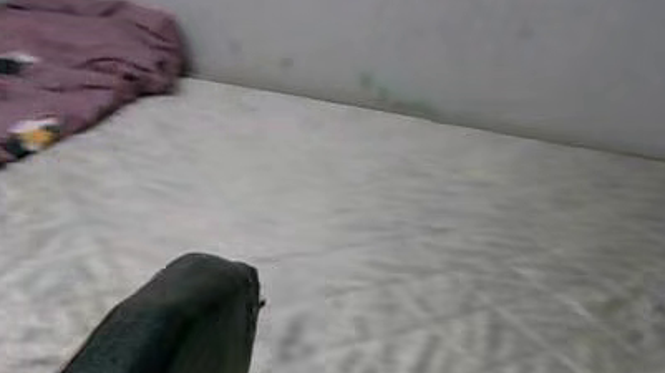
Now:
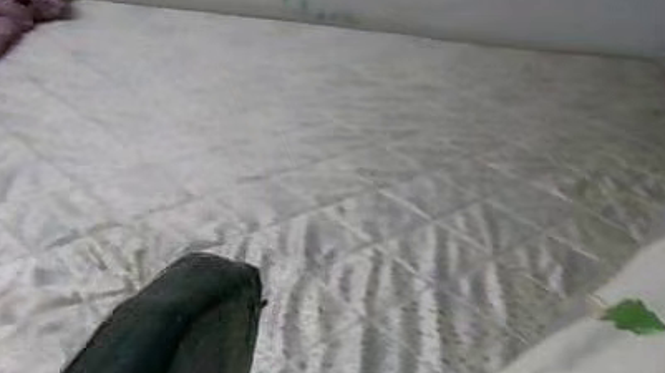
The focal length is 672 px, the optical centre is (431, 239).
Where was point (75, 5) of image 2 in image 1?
[181, 83]
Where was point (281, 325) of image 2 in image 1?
out of view
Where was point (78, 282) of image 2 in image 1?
[60, 344]
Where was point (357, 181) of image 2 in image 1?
[367, 274]
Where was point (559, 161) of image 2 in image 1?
[595, 274]
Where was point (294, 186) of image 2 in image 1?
[302, 272]
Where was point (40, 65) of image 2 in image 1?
[124, 135]
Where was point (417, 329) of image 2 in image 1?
out of view
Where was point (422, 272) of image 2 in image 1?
out of view
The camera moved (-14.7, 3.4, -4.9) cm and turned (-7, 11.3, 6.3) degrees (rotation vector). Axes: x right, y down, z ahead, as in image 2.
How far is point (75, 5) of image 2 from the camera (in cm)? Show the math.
Match in image 1: (181, 83)
Lens distortion: small
With the camera's turn undone = (181, 83) rotated by (7, -11.3, -6.3) degrees = (-21, 12)
Shift in x = -21 - 75 = -96 px
Pixels from centre = -21 - 431 = -452 px
Depth = (focal length * move right - pixels from centre * move ahead) / shift = (672 * (-14.7) - (-452) * (-4.9)) / (-96) = (-9878.4 - 2214.8) / (-96) = -12093.2 / (-96) = 126.0 cm
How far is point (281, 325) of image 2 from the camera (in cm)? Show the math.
Match in image 1: out of view, so can't triangulate
Depth by eye ~ 62.1 cm
